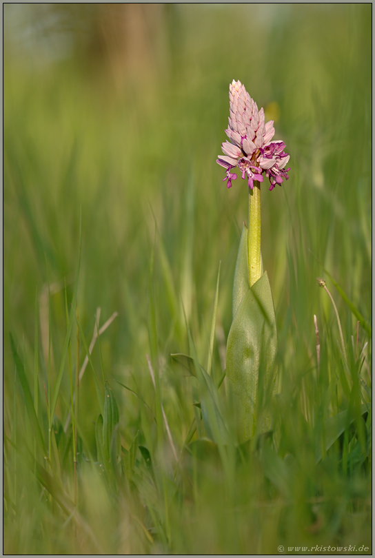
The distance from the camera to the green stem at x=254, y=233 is thirty-six centimetres.
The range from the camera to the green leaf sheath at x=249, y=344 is thirty-five centimetres.
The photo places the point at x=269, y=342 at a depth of thirty-five centimetres.
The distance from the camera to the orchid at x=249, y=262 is thirty-six centimetres.
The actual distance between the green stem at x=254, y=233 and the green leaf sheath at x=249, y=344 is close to seven centimetres.
